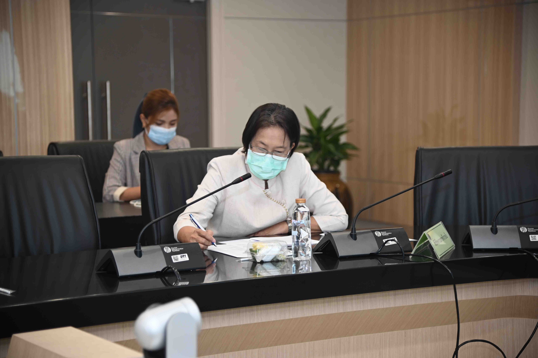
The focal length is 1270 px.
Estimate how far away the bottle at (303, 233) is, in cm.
369.3
